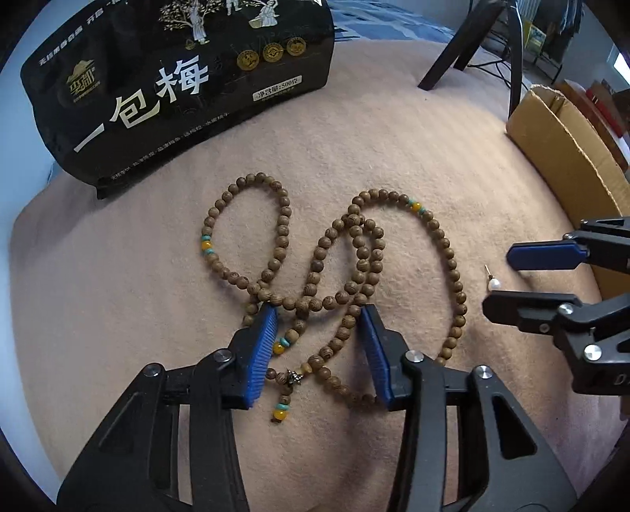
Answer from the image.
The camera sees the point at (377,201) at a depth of 13 centimetres.
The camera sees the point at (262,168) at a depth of 14 centimetres.
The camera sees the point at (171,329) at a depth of 10 centimetres.
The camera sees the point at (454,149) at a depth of 14 centimetres.
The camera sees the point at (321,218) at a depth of 12 centimetres.
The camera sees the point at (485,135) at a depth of 15 centimetres.
